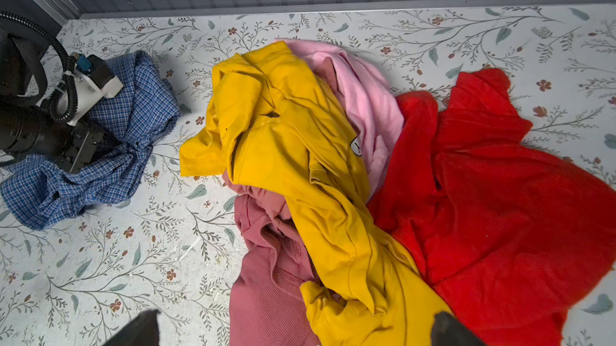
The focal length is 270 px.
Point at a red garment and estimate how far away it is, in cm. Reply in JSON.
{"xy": [509, 224], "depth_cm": 25.2}
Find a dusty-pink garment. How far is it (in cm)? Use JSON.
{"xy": [273, 341], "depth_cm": 27.7}
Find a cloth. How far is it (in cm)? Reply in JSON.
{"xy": [47, 195], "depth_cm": 43.5}
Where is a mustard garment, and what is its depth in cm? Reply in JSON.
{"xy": [278, 134], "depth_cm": 31.1}
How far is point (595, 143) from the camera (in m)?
0.321
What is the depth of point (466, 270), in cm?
25.2
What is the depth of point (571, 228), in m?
0.250
